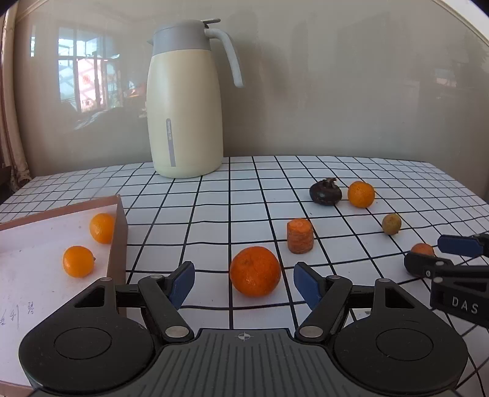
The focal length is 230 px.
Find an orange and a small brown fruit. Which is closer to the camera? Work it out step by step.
Orange: pixel (255, 272), depth ≈ 16.0 cm
Small brown fruit: pixel (391, 222), depth ≈ 22.6 cm
Comparison: 16.0 < 22.6
Closer: orange
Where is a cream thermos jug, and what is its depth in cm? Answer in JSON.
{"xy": [182, 92], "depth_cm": 31.1}
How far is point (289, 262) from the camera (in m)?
0.210
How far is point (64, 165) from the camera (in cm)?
48.6
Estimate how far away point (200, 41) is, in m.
0.287
